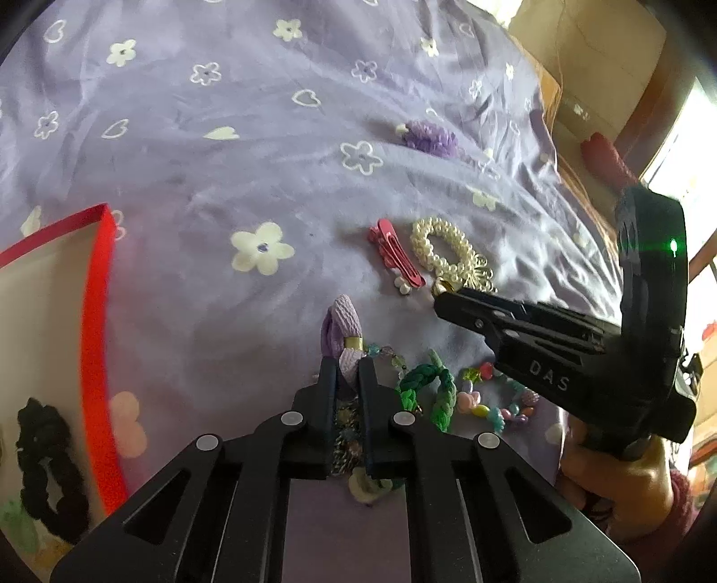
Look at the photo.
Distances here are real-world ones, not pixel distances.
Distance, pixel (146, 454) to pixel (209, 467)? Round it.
9 cm

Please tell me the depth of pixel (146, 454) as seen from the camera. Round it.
10 cm

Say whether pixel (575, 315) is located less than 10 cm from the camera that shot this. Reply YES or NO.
NO

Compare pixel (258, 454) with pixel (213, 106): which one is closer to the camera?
Pixel (258, 454)

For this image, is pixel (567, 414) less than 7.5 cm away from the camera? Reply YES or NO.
NO

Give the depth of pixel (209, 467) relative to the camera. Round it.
6 cm

